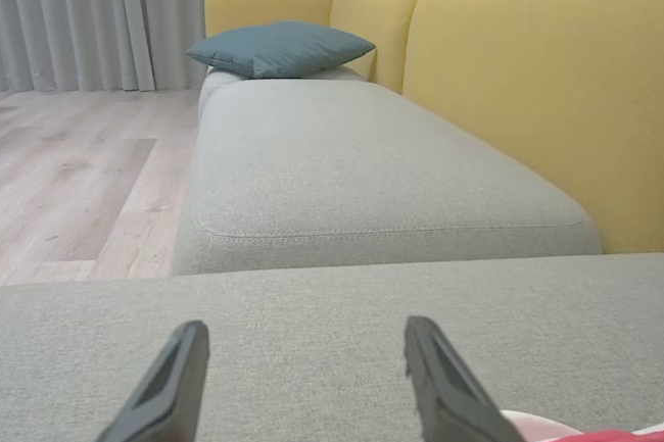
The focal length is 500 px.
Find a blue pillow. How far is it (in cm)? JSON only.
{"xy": [287, 48], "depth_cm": 157.5}
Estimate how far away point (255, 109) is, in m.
1.055
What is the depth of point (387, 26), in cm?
161.7
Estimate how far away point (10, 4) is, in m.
3.117
